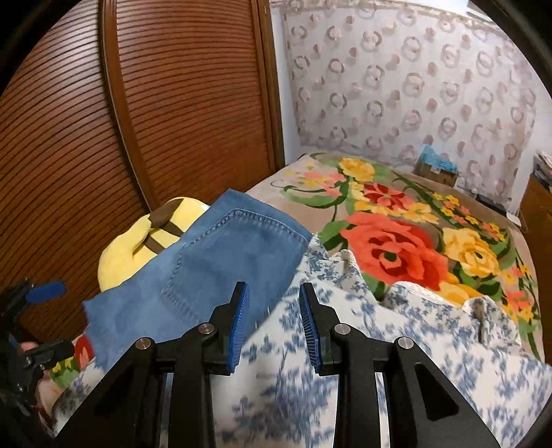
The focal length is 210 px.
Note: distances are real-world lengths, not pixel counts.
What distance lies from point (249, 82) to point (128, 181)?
0.635m

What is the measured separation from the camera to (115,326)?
149 mm

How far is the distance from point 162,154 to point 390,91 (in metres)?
1.640

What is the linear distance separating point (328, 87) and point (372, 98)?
37.4 cm

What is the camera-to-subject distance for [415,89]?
1.075 metres

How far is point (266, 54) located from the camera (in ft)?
2.403

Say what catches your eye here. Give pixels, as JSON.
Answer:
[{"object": "blue-print cloth", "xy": [443, 350]}]

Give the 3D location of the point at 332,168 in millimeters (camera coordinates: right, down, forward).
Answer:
(298, -339, 1006)

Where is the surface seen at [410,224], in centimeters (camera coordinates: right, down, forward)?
(50.5, -4.7, 67.5)

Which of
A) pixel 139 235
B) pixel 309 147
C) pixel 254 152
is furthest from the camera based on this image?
pixel 309 147

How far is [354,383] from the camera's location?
4.9cm

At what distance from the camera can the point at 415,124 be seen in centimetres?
125.3

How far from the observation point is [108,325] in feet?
0.490

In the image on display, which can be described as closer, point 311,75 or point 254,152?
point 254,152

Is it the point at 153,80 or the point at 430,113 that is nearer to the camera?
the point at 153,80

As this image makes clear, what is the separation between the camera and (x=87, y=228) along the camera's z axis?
0.424 m

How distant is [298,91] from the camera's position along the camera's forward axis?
158.9 centimetres

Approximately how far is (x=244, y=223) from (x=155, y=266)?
0.106 metres
